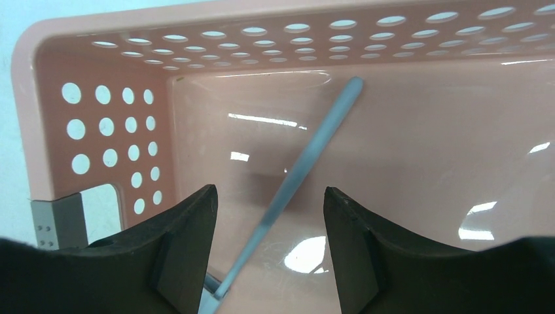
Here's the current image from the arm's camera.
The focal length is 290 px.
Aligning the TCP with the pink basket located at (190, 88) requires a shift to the left.
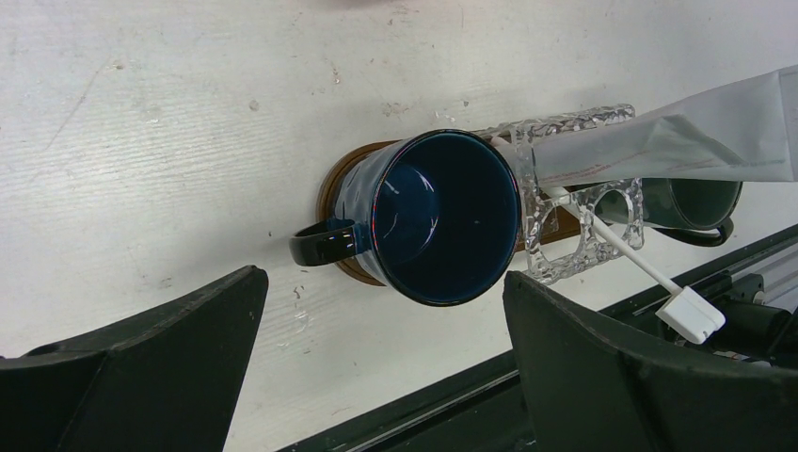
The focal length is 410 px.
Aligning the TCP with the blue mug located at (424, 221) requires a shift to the right.
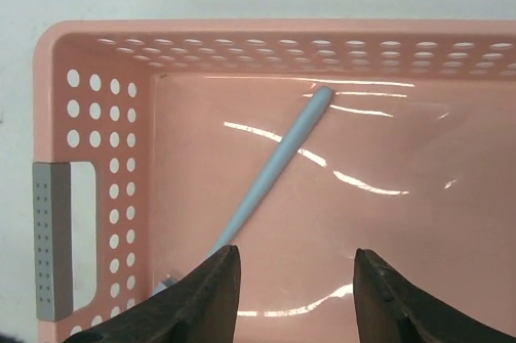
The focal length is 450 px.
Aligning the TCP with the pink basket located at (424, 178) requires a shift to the right.
